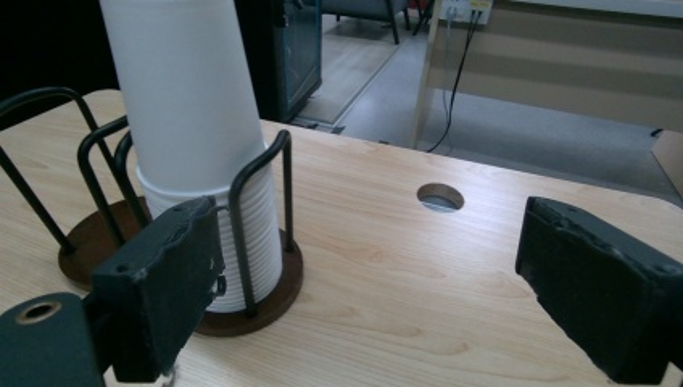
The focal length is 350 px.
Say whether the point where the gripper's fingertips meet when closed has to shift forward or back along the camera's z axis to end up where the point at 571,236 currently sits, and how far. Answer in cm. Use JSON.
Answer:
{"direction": "back", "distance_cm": 3.9}

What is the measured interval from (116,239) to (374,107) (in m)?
1.941

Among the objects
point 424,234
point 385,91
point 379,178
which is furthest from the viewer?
point 385,91

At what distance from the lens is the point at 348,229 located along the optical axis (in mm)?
331

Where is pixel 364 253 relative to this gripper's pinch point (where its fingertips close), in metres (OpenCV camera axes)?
(0.012, 0.047, 0.195)

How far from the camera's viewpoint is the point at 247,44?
140.5 cm

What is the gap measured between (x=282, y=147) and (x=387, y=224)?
167 mm

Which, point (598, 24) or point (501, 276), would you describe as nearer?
point (501, 276)

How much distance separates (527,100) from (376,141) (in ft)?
2.278

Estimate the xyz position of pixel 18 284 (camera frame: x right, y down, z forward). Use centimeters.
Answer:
(-25.0, 7.1, 27.0)

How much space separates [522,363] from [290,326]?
0.529 ft

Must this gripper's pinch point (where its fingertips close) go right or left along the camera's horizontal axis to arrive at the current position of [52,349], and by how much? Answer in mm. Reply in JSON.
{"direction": "left", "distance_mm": 50}

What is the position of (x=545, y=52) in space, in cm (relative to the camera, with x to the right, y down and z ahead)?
(74.1, -50.9, 125.8)

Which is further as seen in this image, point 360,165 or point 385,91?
point 385,91

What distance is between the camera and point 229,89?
0.547ft

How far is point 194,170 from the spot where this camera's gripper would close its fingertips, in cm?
10.5

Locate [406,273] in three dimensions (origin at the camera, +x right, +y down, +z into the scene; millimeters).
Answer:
(55, 67, 293)

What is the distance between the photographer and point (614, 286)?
6.4cm

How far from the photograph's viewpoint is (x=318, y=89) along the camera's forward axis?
2.243m

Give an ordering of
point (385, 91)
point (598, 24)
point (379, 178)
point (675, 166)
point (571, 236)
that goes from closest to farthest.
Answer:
point (571, 236) < point (379, 178) < point (598, 24) < point (675, 166) < point (385, 91)

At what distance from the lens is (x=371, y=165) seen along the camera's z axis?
0.416 meters

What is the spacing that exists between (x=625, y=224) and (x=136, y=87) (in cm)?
43.3

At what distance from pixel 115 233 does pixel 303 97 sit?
1850 mm

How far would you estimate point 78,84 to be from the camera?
45.57 inches

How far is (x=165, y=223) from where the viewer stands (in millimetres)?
78

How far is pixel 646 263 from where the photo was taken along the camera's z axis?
0.198ft

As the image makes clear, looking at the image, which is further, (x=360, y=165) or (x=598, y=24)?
(x=598, y=24)
